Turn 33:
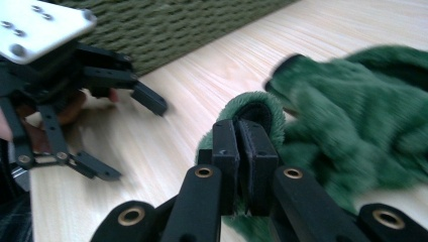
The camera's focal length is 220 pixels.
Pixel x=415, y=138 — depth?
13.3 centimeters
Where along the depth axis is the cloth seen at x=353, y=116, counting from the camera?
15.1 centimeters
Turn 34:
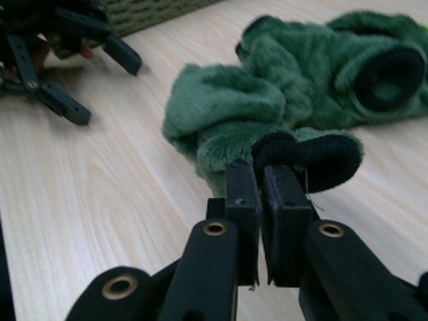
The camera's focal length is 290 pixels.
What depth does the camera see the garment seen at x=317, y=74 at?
20.9 centimeters
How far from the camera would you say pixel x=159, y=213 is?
20.1 centimeters
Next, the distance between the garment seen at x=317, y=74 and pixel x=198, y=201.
12.6 centimeters
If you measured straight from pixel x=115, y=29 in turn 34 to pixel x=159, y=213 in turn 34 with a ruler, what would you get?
26.8 centimeters
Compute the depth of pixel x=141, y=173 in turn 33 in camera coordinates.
20.4 centimeters
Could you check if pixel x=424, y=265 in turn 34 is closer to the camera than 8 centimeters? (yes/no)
No
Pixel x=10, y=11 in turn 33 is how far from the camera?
14.5 centimeters
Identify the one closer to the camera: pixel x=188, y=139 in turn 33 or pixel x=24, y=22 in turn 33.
Pixel x=24, y=22 in turn 33
